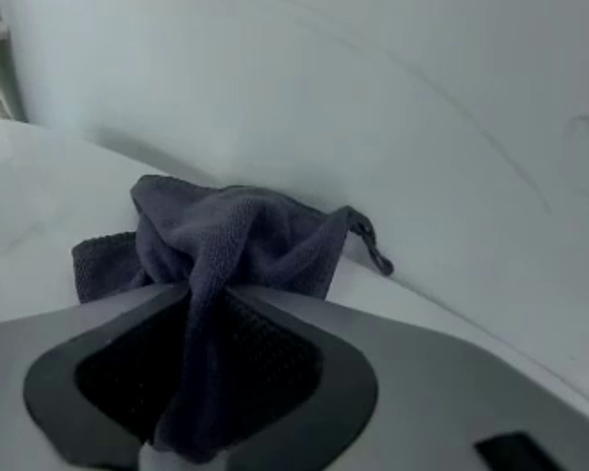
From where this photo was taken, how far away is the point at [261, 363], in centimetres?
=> The point at [261, 363] sits about 9.8 centimetres away.
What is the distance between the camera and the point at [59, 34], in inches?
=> About 6.8 inches from the camera.
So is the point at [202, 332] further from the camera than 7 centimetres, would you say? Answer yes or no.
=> yes
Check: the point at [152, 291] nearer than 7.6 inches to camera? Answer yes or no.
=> yes
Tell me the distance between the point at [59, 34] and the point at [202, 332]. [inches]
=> Best guess: 14.1 inches.
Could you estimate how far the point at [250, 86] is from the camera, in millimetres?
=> Depth: 129 millimetres.
